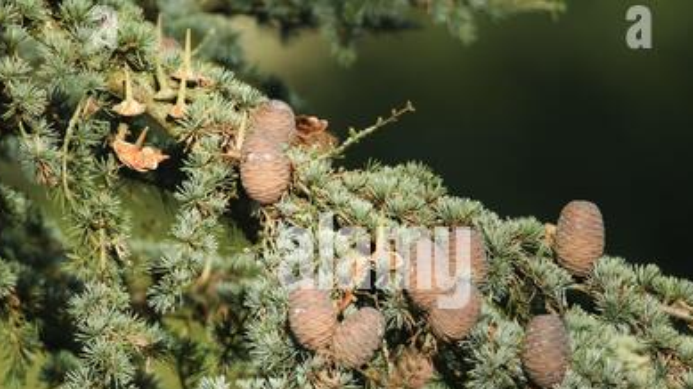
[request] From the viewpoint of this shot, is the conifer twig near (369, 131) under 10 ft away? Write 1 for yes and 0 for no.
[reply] 1
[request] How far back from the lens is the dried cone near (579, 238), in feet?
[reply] 5.9
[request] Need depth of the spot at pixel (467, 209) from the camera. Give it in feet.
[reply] 5.9
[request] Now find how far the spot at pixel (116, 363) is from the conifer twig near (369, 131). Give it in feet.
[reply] 1.1
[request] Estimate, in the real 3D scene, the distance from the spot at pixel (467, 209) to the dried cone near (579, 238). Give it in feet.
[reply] 0.3
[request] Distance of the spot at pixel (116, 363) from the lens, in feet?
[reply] 5.9
